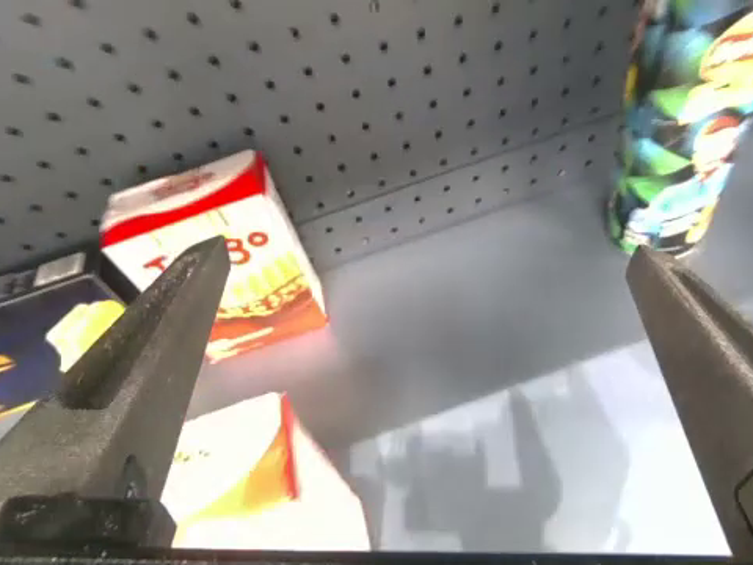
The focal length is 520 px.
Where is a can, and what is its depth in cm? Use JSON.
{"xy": [709, 41], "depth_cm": 25.5}
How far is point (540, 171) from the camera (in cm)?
42.2
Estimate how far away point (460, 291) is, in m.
0.397
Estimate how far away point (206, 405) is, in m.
0.374
